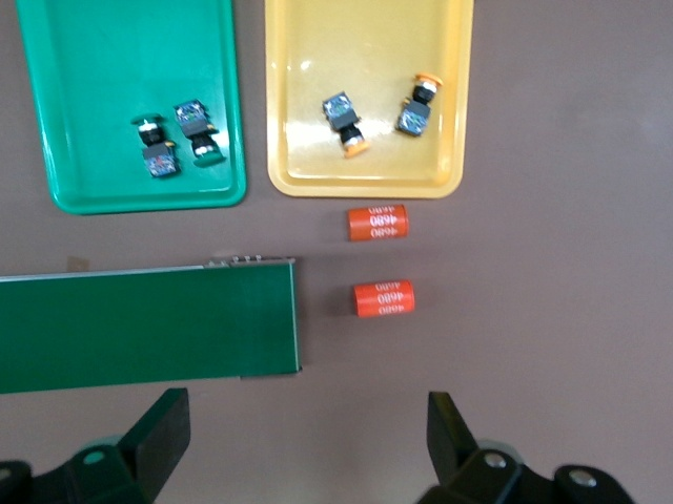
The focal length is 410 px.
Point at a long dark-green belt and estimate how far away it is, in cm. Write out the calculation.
Position in the image: (147, 327)
Opposite edges: (143, 270), (151, 381)
Size in pixels = √((151 - 143)² + (381 - 270)²) = 111 px
Actual size ≈ 14.8 cm
Depth = focal length × actual size / size in pixels = 410 × 14.8 / 111 = 54.7 cm
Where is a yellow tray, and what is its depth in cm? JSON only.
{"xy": [358, 53], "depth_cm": 54.6}
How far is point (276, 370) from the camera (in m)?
0.55
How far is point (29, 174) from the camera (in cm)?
54.1
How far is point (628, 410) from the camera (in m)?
0.68
